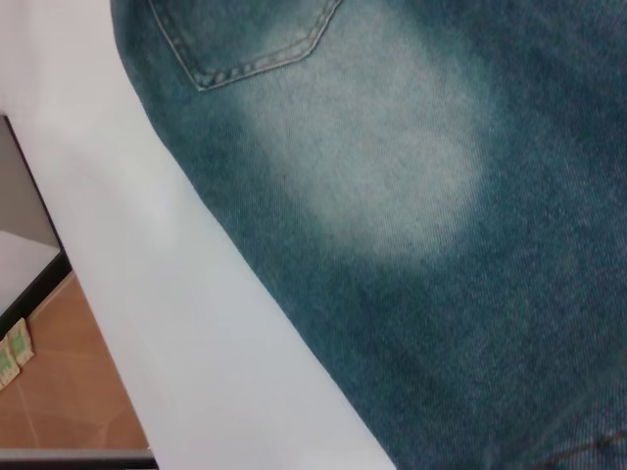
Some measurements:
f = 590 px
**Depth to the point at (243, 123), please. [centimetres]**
30.7 centimetres

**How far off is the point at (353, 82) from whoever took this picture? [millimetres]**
285 millimetres

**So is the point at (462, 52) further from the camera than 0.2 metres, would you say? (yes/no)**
Yes

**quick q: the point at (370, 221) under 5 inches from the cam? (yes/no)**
No

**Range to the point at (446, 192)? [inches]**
9.7 inches

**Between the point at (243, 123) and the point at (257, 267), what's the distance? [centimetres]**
8.0 centimetres

